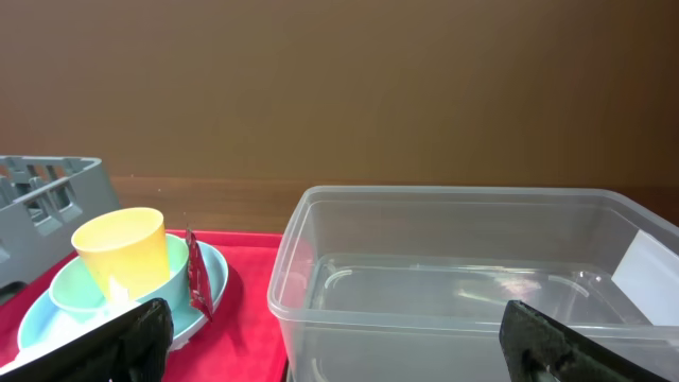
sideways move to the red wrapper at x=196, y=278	left: 128 mm
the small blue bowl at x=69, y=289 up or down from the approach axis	down
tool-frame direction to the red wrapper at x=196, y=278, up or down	down
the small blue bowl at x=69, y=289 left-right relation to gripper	left
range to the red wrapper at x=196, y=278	311 mm
